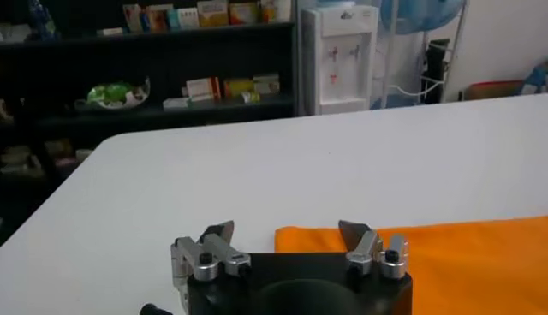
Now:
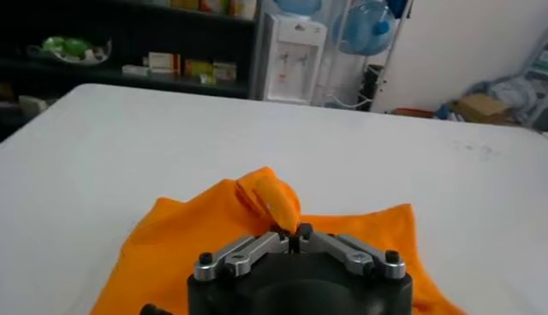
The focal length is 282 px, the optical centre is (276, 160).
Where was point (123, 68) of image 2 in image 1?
[164, 103]
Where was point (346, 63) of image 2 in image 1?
[404, 45]
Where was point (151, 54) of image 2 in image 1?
[188, 83]
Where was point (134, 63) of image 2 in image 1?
[174, 96]
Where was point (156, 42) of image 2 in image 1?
[192, 69]
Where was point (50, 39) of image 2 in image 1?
[93, 90]
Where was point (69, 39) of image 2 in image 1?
[110, 86]
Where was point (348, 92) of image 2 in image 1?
[411, 78]
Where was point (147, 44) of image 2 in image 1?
[185, 74]
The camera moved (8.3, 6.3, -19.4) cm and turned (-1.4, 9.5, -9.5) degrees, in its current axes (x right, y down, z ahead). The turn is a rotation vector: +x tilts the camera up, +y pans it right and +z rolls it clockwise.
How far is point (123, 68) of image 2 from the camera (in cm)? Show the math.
Match in image 1: (164, 103)
Lens distortion: small
With the camera's turn undone = (164, 103) rotated by (1.4, -9.5, 9.5) degrees = (118, 67)
Shift in x = 118 − 123 = -5 px, too small to triangulate
Depth ≈ 161.7 cm
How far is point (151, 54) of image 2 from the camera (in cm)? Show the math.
Match in image 1: (188, 83)
Lens distortion: small
With the camera's turn undone = (188, 83) rotated by (1.4, -9.5, 9.5) degrees = (149, 52)
Shift in x = 149 − 151 = -2 px, too small to triangulate
Depth ≈ 165.6 cm
